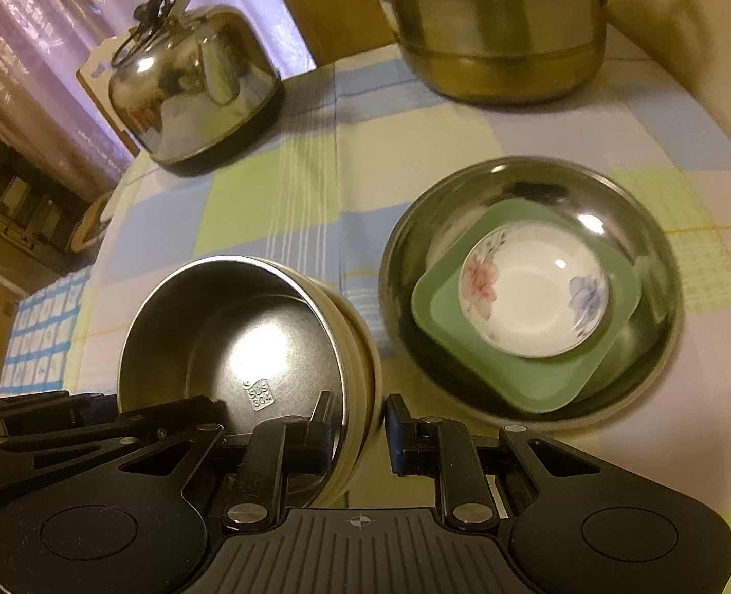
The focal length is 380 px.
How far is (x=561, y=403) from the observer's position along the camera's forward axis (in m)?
0.206

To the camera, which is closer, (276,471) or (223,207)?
(276,471)

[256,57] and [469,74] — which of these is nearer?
[469,74]

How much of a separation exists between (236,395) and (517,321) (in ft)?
0.606

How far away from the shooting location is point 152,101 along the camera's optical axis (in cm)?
37.1

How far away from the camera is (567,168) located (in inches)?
10.22

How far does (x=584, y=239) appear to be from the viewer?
24.0 centimetres

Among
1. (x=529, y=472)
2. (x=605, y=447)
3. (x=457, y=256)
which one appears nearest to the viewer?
(x=529, y=472)

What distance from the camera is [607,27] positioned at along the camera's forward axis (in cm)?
39.5

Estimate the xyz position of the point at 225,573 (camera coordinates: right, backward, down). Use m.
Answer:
(-0.019, -0.040, 0.038)

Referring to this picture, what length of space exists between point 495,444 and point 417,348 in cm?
15.7

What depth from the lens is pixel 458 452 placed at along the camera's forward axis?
0.078 m

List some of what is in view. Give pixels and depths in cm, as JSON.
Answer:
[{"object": "green square plate", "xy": [442, 314], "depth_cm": 26.9}, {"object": "large steel basin", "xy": [633, 211], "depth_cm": 22.6}, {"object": "small white flowered dish", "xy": [535, 299], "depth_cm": 25.0}]

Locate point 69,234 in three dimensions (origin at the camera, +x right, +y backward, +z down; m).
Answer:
(-1.663, -1.681, -0.370)

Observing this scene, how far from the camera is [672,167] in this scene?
0.265m

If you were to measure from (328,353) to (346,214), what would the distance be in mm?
224

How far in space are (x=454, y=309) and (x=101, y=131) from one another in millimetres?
1832

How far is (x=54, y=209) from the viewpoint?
5.352ft
